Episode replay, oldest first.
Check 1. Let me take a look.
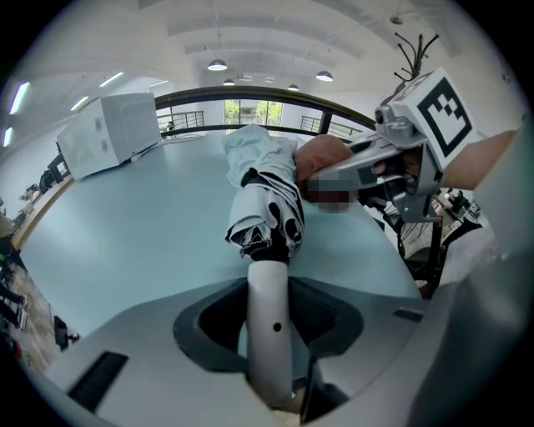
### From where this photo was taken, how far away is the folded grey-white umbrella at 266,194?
about 10.7 centimetres

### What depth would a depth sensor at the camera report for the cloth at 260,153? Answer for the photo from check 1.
about 14.1 centimetres

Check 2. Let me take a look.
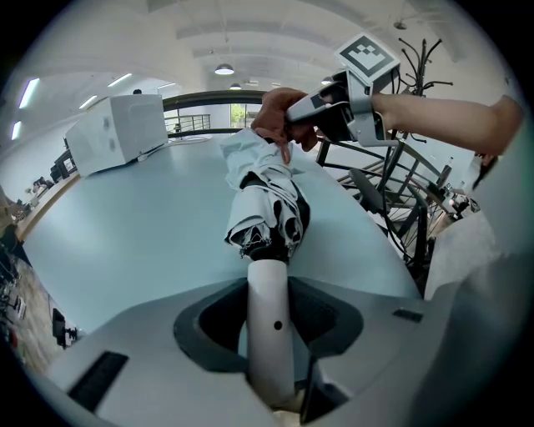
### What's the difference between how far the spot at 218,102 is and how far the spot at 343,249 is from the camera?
about 38.4 centimetres

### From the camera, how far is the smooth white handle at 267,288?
about 8.5 centimetres

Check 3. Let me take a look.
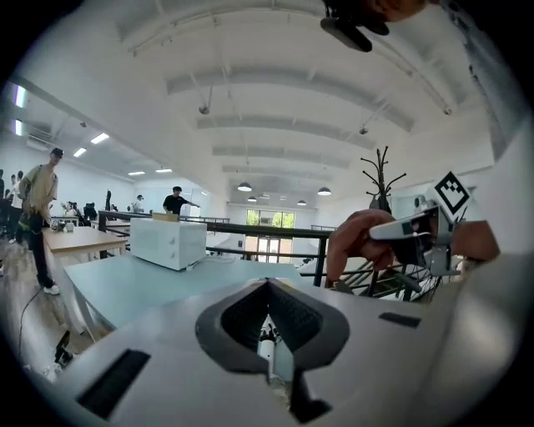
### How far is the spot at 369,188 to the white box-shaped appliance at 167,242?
about 584.3 centimetres

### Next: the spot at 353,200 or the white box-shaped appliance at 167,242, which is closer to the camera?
the white box-shaped appliance at 167,242

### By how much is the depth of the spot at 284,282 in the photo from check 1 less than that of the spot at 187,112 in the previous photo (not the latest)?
334.7 centimetres

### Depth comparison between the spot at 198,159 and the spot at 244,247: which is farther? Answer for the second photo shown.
the spot at 198,159

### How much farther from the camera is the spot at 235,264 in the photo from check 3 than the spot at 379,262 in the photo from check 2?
69.4 centimetres

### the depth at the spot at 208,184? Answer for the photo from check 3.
about 451.2 centimetres

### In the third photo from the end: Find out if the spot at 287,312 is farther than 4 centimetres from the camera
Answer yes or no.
yes

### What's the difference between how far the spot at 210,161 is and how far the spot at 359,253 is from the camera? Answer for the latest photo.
about 408.7 centimetres

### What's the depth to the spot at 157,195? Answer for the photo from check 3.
about 427.1 centimetres

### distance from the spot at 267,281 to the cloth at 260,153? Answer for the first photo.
about 13.4 centimetres

